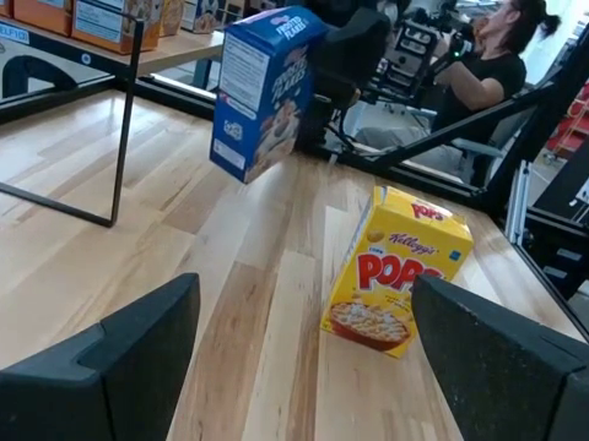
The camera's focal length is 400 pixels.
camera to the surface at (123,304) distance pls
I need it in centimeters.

28.7

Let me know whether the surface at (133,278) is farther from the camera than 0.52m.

No.

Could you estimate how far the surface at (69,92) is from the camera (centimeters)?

58.2

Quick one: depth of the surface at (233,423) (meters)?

0.237

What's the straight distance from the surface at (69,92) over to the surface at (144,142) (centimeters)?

15.8

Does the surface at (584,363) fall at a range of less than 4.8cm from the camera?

No.

